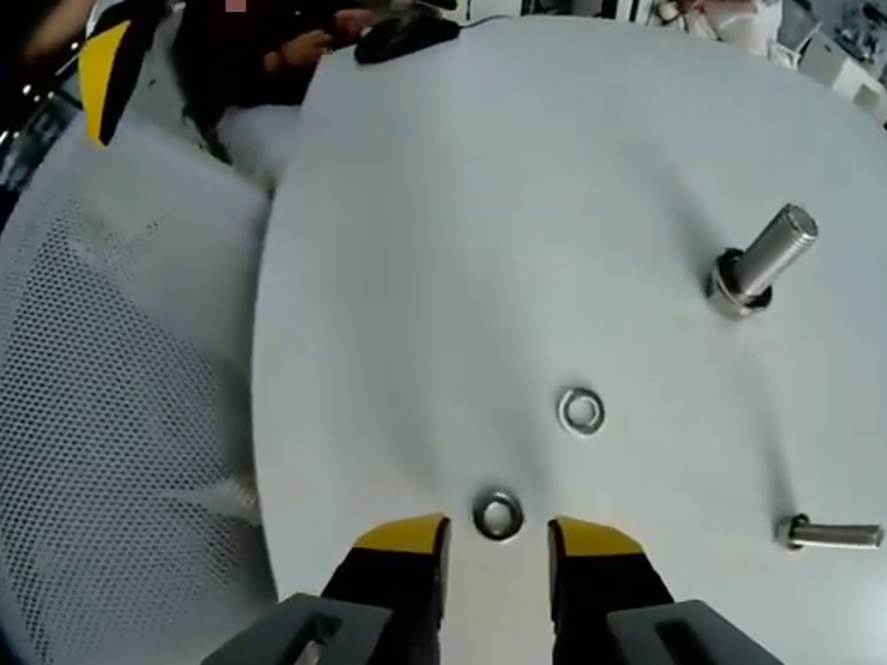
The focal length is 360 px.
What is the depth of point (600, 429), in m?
0.14
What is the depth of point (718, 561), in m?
0.11
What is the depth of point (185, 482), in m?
0.12
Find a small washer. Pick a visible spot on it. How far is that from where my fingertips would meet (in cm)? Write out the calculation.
Where the fingertips would meet: pixel (494, 528), depth ≈ 12.5 cm
Small washer: pixel (581, 414), depth ≈ 14.0 cm
Ahead = object depth − fingertip depth = 14.0 − 12.5 = 1.5 cm
Right of the fingertips ≈ 3.5 cm
Down from the fingertips ≈ -4.1 cm
Distance = √(ahead² + right² + down²) = √(1.5² + 3.5² + (-4.1)²) = 5.6 cm
